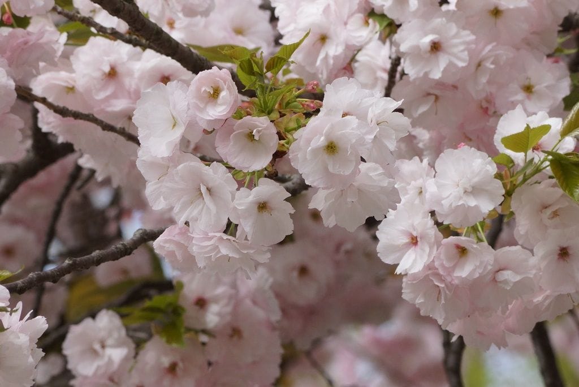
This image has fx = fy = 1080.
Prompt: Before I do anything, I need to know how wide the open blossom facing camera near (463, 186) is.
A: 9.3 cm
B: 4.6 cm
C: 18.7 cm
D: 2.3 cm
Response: B

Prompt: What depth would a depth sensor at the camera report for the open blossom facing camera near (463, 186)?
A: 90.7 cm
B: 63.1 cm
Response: B

